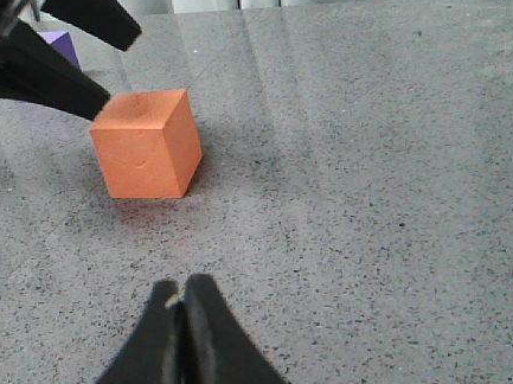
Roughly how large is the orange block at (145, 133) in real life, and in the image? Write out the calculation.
Actual span ≈ 8.0 cm
Endpoints: (142, 93), (150, 197)
Span in the image = √((150 − 142)² + (197 − 93)²) = 104 px
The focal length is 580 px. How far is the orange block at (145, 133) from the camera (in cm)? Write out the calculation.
Depth = focal length × actual span / span in the image = 580 × 8.0 / 104 = 44.6 cm
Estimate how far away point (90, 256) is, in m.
0.396
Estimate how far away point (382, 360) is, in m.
0.279
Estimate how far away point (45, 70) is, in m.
0.349
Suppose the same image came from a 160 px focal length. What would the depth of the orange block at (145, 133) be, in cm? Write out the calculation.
Depth = focal length × actual span / span in the image = 160 × 8.0 / 104 = 12.3 cm
